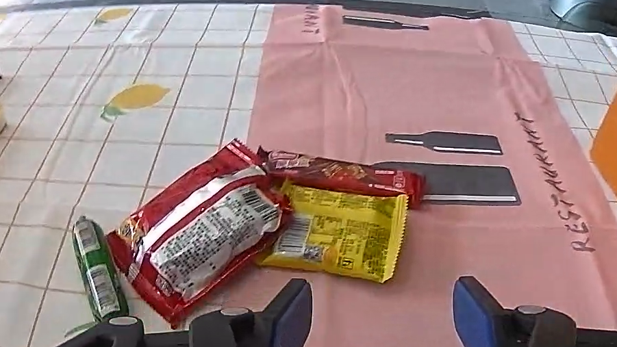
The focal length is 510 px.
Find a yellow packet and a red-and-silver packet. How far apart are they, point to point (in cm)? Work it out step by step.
Yellow packet: at (342, 235), depth ≈ 31.3 cm
Red-and-silver packet: at (202, 235), depth ≈ 28.4 cm
Difference across the image ≈ 8.1 cm
Depth difference = 31.3 − 28.4 = 2.9 cm
Straight-line distance = √(difference across the image² + depth difference²) = √(8.1² + 2.9²) = 8.6 cm
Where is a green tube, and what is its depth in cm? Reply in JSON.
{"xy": [97, 270], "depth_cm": 26.0}
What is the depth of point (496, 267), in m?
0.33
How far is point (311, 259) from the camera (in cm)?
30.2
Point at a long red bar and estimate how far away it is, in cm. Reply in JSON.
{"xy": [346, 174], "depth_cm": 35.6}
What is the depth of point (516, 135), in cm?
44.2
